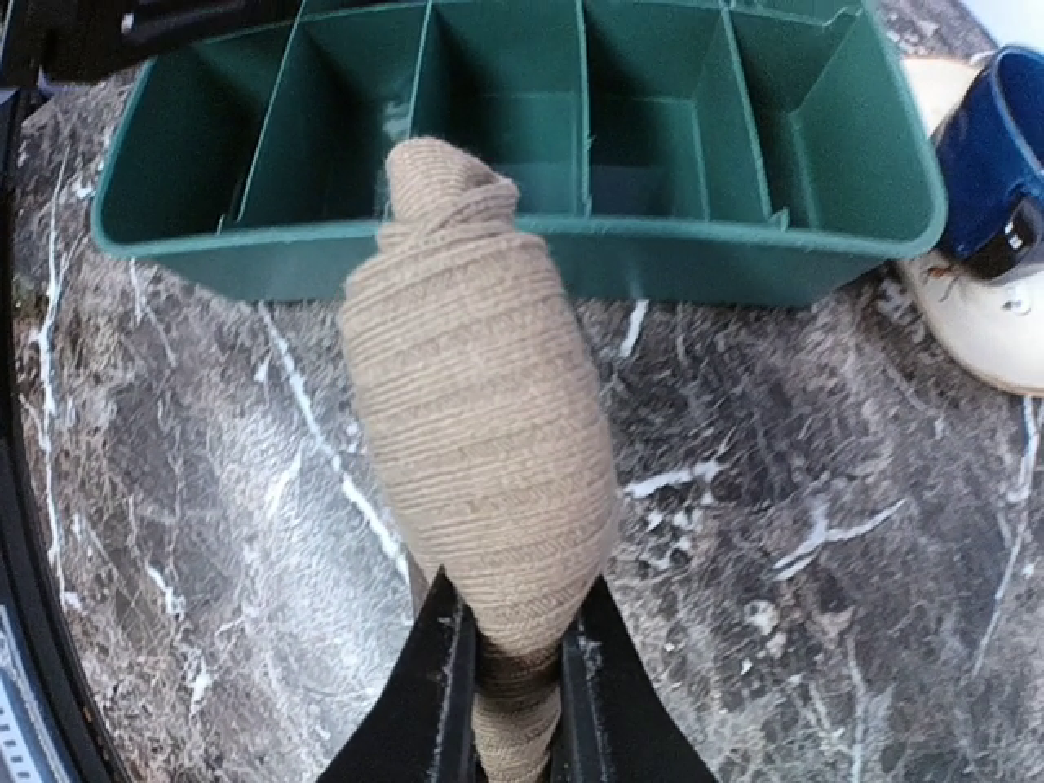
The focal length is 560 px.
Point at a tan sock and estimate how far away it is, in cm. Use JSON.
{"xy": [468, 362], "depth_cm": 6.6}
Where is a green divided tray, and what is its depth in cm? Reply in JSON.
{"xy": [702, 150], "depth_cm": 23.3}
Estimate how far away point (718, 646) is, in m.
0.200
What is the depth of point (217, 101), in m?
0.224
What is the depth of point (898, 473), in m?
0.205
